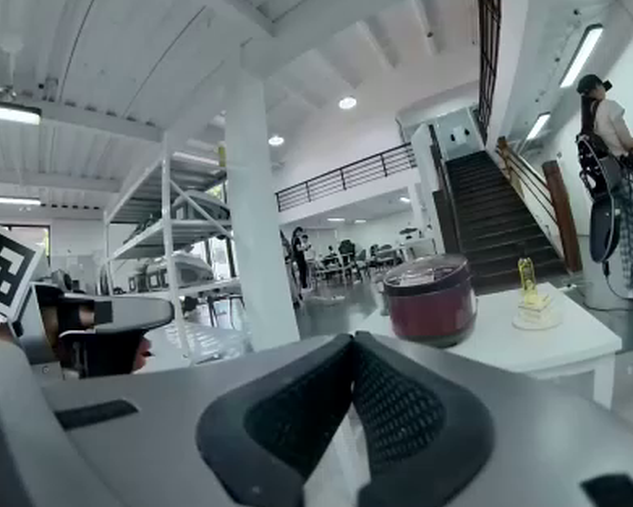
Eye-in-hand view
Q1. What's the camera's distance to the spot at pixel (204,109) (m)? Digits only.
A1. 2.02

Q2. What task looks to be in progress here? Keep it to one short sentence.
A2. The gripper seems to be getting ready to manipulate something on the table, but its jaws look empty and the exact task isn't clear.

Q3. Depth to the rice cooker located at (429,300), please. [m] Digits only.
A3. 0.57

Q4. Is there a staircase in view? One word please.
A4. Yes

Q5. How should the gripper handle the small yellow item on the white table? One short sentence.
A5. Approach it slowly and grip it gently, since it's narrow and upright and could tip over.

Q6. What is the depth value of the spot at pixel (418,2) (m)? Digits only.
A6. 3.67

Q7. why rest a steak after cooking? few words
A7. So the juices redistribute

